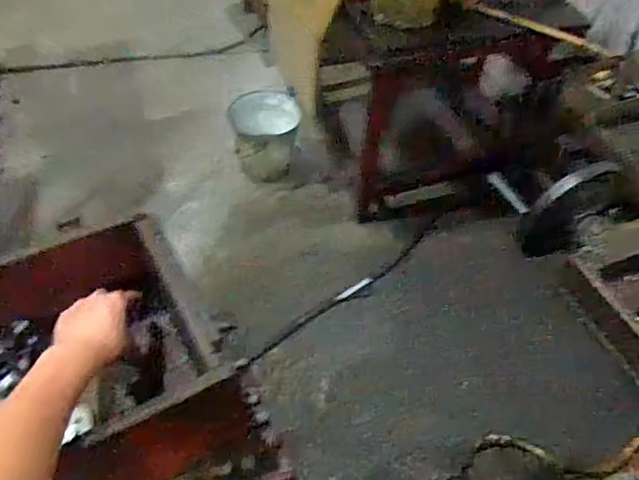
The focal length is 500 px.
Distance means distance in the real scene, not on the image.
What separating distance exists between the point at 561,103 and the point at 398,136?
0.491 metres

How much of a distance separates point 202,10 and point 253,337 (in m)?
1.631

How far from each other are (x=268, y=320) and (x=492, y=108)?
0.971 m

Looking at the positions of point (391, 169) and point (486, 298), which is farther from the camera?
point (391, 169)

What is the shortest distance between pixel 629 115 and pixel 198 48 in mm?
1835

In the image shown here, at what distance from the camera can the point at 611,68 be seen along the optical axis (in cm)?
135.3

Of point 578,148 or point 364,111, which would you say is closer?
point 578,148

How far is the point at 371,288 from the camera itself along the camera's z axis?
153.9 centimetres

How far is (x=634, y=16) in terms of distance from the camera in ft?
5.724

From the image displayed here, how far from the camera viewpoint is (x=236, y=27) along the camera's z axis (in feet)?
8.217

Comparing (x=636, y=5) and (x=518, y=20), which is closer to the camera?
(x=518, y=20)

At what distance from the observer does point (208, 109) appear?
7.786 ft

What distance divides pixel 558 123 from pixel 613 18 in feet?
2.101

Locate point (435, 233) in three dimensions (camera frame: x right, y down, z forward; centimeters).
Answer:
(40.1, -2.4, 173.9)

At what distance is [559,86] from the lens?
1452 millimetres

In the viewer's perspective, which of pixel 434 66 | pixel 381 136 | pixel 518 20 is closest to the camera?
pixel 518 20

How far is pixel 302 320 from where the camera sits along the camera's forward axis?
1.506 meters

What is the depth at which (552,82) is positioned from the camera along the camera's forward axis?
145.7 cm

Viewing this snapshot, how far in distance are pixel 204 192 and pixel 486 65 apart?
1.071 m

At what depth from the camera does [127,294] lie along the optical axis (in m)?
0.559

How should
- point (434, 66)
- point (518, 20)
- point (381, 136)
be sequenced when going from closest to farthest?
point (518, 20), point (434, 66), point (381, 136)

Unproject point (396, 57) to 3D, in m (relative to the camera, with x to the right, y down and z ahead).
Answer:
(0.234, -0.556, 1.532)

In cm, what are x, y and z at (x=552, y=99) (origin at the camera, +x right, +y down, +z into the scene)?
(68.2, -41.0, 147.4)
